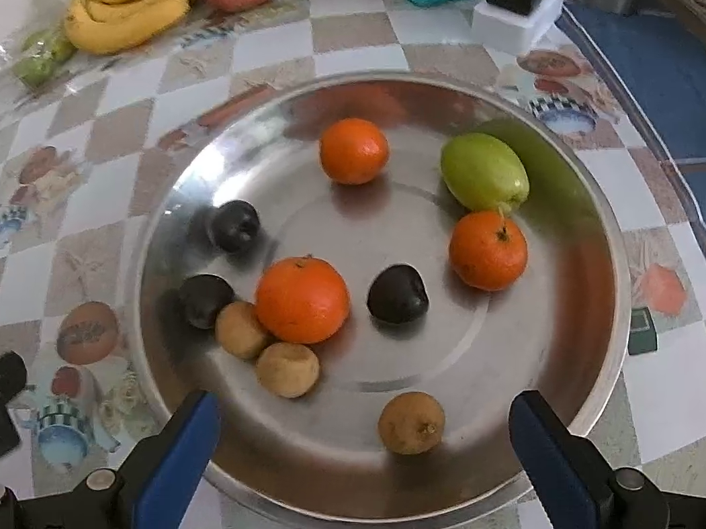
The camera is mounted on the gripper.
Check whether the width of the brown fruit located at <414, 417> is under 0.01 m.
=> nope
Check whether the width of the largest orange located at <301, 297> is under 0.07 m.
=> yep
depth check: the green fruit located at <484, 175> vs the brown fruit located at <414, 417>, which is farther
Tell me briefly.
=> The more distant is the green fruit.
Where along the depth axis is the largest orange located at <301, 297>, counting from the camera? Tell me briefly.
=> I'd say 0.166 m.
